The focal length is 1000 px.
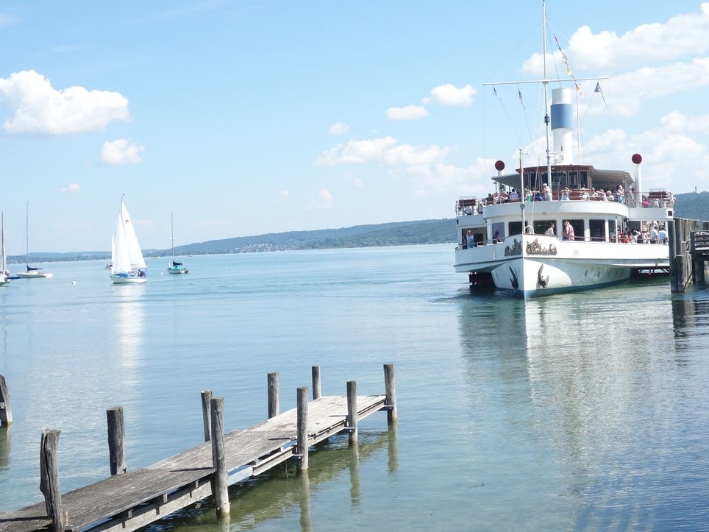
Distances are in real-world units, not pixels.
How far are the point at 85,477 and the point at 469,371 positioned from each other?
11.4m

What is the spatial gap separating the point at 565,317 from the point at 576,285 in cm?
1099

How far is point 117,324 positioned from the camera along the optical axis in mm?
54468

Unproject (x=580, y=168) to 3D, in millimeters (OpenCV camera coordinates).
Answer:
(11850, -5072, 51221)

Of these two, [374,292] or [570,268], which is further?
[374,292]

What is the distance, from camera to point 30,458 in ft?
63.6

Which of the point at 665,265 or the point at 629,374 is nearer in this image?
the point at 629,374

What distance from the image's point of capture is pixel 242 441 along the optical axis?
15.6 metres

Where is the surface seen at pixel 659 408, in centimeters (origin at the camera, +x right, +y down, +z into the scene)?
(568, 266, 1826)

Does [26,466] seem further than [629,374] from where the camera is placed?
No

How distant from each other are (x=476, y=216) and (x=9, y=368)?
25198 millimetres

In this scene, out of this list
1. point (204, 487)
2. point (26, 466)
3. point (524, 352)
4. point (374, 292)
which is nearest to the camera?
point (204, 487)

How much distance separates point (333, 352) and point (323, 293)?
4006 centimetres

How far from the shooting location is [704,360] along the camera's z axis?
76.8 ft

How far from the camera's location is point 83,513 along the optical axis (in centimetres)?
1121

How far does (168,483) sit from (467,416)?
813 centimetres

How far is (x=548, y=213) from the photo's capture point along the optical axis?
4732 centimetres

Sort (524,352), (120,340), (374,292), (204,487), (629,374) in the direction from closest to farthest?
1. (204,487)
2. (629,374)
3. (524,352)
4. (120,340)
5. (374,292)

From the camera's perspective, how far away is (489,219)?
49575 mm

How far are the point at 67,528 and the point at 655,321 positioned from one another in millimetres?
25243

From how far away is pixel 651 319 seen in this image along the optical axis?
108ft

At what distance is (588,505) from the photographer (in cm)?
1258

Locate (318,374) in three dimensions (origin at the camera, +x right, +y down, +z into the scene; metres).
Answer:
(-0.68, 2.14, 20.17)
